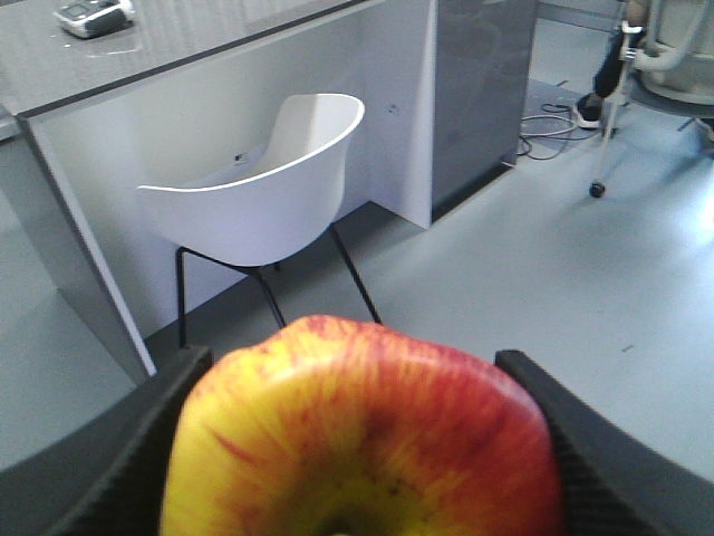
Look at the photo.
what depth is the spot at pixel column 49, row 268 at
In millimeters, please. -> 1778
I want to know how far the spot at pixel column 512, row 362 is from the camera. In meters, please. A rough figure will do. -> 0.11
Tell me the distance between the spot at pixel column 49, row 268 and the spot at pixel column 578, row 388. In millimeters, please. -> 1647
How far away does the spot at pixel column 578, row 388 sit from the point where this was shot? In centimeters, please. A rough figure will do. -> 153
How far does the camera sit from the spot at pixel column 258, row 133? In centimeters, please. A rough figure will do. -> 168
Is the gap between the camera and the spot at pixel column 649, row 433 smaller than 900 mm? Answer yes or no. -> no
